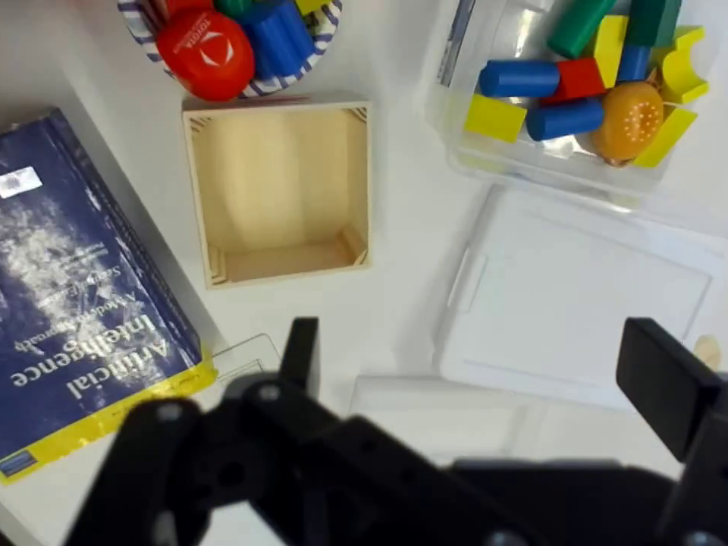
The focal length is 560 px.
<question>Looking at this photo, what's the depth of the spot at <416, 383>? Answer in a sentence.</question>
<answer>Seen from the camera, the spot at <416, 383> lies at a depth of 58.4 cm.</answer>
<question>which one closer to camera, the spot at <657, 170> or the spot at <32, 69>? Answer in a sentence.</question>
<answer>When the spot at <657, 170> and the spot at <32, 69> are compared by distance to the camera, the closer is the spot at <32, 69>.</answer>
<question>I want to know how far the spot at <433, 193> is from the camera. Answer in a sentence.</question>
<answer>Seen from the camera, the spot at <433, 193> lies at a depth of 50.6 cm.</answer>
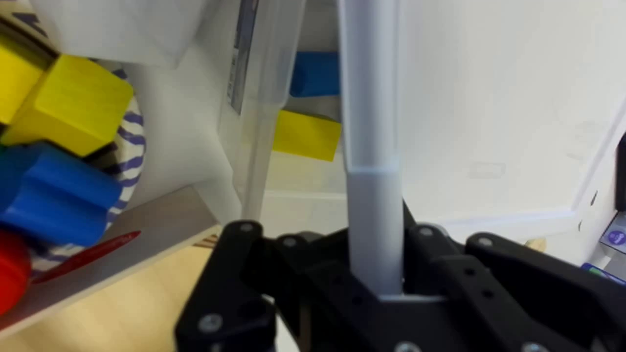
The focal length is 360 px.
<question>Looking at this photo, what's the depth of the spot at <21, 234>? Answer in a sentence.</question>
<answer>Seen from the camera, the spot at <21, 234> lies at a depth of 15.7 cm.</answer>
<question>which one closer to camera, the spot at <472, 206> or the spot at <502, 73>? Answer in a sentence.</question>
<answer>When the spot at <472, 206> and the spot at <502, 73> are compared by distance to the camera, the closer is the spot at <502, 73>.</answer>
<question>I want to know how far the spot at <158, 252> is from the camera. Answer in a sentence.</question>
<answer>Seen from the camera, the spot at <158, 252> lies at a depth of 19.0 cm.</answer>
